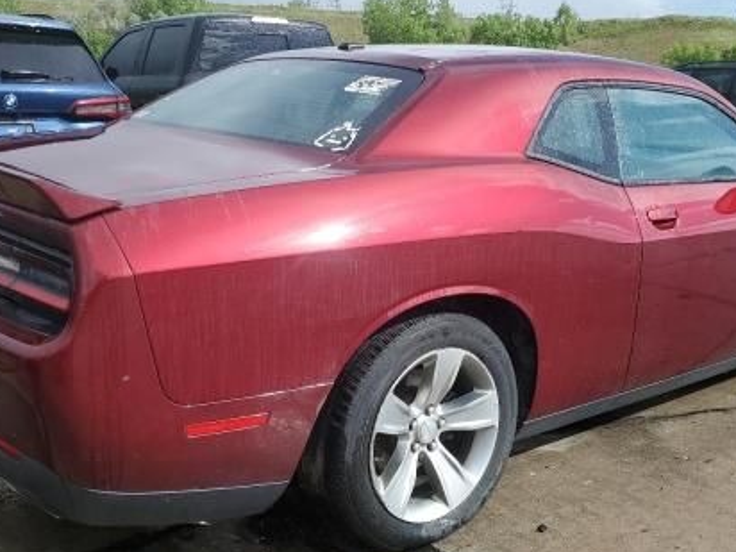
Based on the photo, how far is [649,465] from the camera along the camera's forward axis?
11.9ft

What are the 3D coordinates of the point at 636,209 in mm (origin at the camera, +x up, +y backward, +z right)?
(235, -3370, 957)

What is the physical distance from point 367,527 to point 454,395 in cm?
51

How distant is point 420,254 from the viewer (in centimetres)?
271

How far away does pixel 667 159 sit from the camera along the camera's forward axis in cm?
364

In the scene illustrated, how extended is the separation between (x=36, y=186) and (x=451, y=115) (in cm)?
130

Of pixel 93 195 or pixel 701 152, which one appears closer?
pixel 93 195

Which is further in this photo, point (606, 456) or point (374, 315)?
point (606, 456)

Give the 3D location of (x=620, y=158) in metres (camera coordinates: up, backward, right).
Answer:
(0.43, -3.43, 0.91)

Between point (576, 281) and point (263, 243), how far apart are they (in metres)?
1.21

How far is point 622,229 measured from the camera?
10.8 feet

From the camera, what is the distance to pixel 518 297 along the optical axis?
301 cm

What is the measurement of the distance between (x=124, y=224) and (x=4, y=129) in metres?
3.55

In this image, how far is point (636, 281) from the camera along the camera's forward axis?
11.0ft

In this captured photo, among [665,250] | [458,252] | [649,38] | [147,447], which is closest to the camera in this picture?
[147,447]

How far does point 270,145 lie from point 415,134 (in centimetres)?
46

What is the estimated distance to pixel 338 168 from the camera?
9.07 ft

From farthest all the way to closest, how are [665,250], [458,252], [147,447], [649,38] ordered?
1. [649,38]
2. [665,250]
3. [458,252]
4. [147,447]

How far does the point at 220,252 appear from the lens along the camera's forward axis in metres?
2.37

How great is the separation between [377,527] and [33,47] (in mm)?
4312

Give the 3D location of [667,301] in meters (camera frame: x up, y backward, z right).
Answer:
(-0.09, -3.52, 1.12)

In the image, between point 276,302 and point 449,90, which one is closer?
point 276,302

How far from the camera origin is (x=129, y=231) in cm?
229
